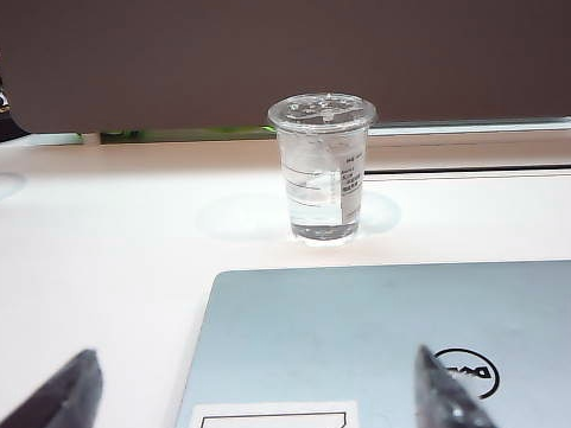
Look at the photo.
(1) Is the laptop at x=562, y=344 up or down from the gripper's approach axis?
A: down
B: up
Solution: A
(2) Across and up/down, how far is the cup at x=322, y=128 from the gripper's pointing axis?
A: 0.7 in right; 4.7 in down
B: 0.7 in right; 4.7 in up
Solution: A
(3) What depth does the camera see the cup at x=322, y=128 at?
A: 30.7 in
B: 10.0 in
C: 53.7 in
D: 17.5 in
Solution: D
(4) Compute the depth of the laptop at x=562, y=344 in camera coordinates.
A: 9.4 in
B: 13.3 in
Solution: B
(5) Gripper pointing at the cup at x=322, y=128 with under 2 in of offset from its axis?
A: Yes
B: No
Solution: B
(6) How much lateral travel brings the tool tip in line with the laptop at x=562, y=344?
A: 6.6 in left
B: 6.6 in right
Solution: B
